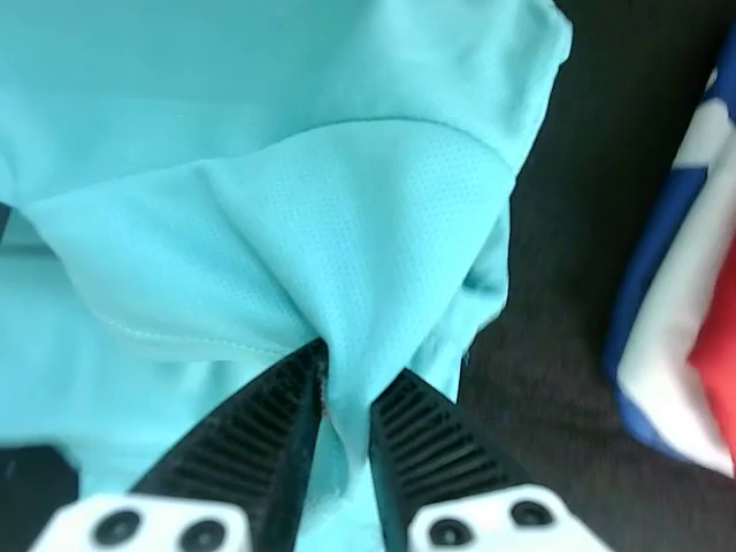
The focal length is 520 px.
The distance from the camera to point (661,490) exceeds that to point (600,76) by 31 millimetres.
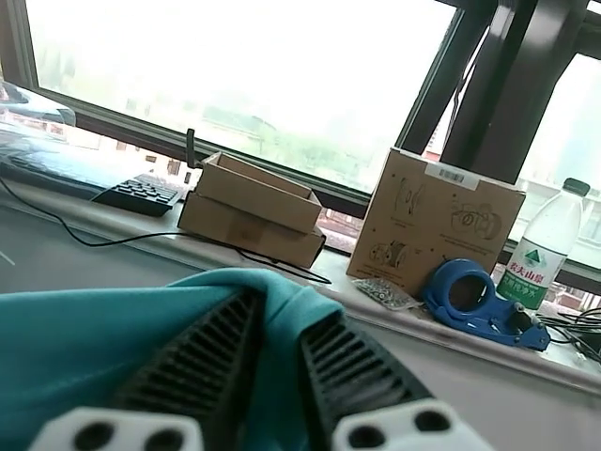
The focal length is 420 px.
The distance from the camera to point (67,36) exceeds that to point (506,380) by 416 millimetres.
